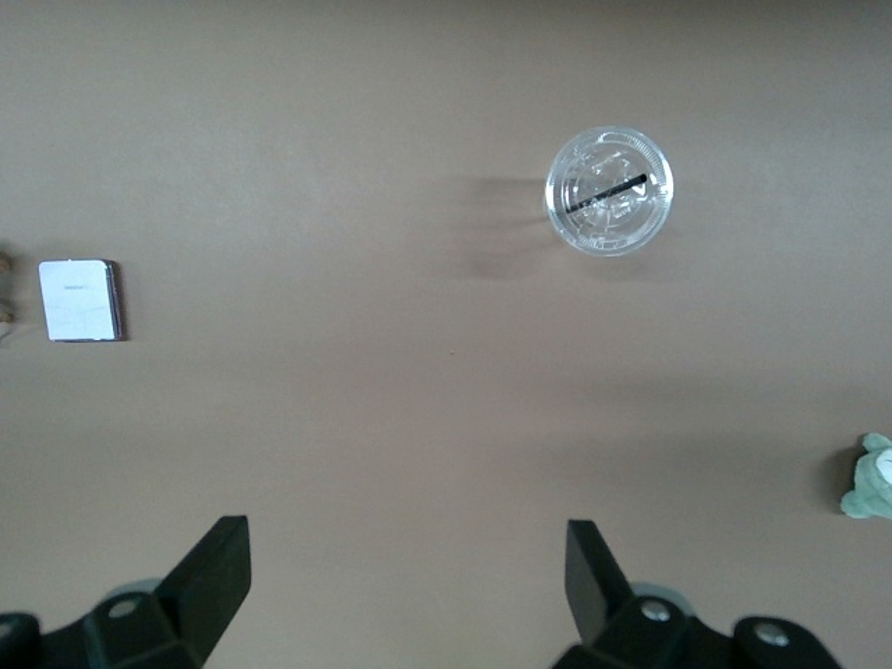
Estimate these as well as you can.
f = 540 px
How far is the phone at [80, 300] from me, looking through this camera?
That's 56.3 centimetres.
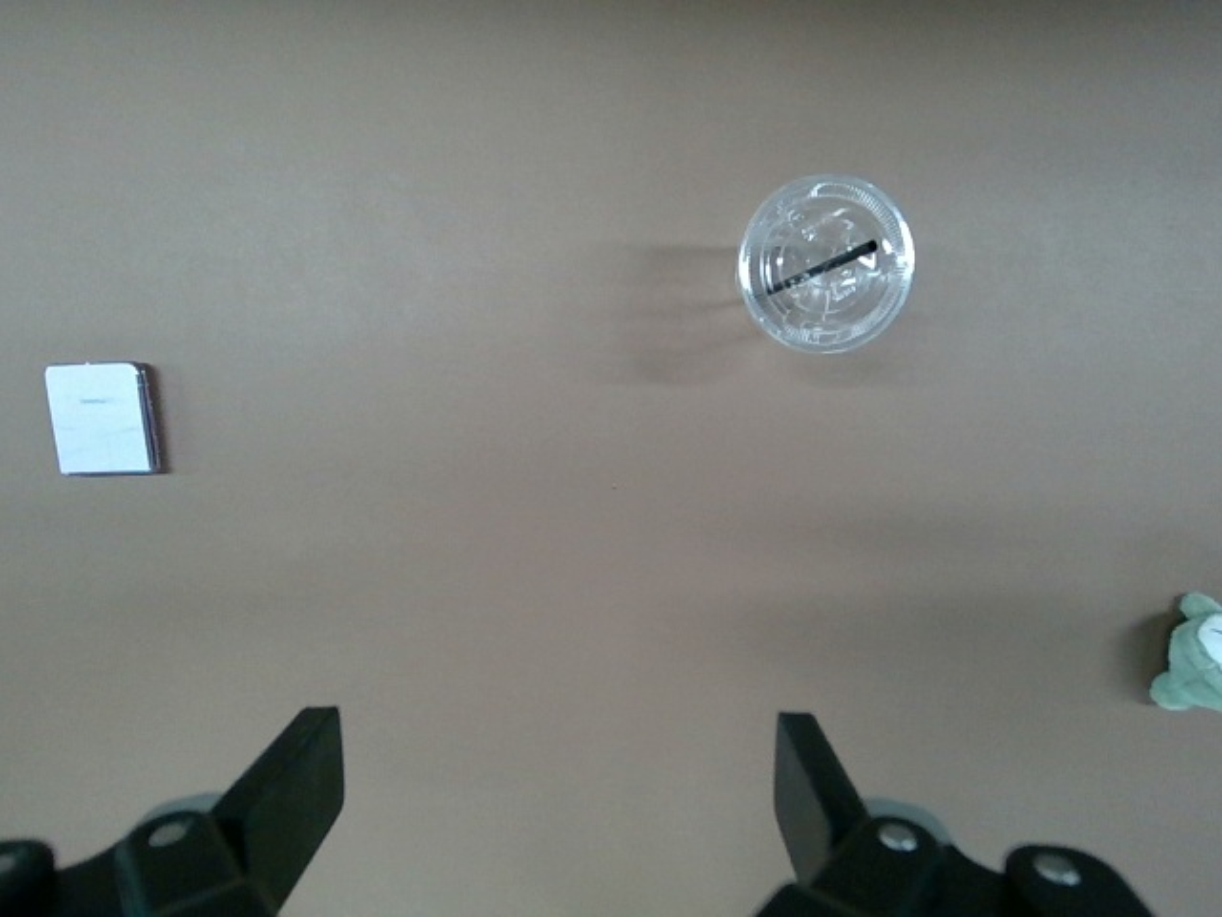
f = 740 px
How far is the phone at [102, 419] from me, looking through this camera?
That's 56.1 centimetres.
